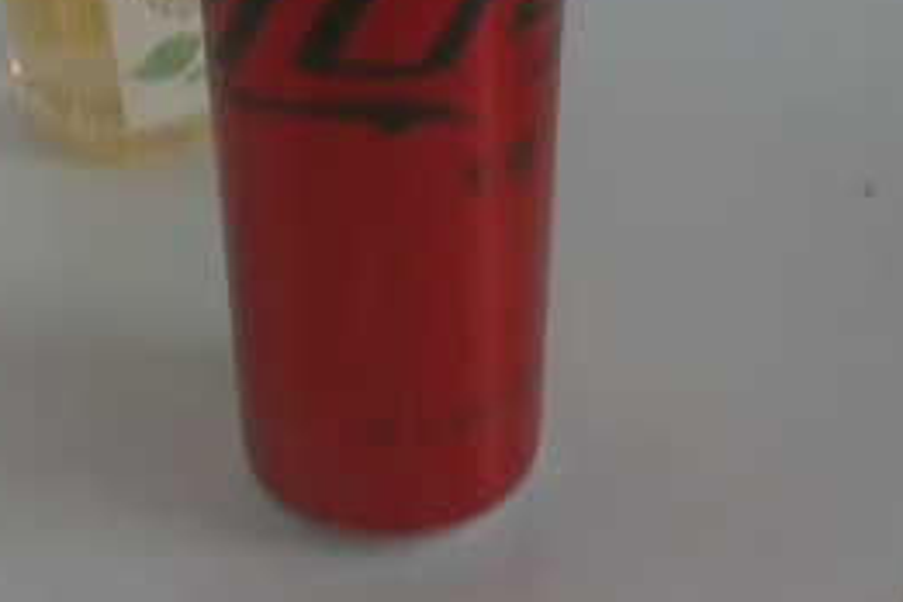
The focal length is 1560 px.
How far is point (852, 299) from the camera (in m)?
0.34
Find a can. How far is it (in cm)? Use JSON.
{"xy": [382, 105], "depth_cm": 21.9}
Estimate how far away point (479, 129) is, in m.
0.23
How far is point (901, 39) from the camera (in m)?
0.44
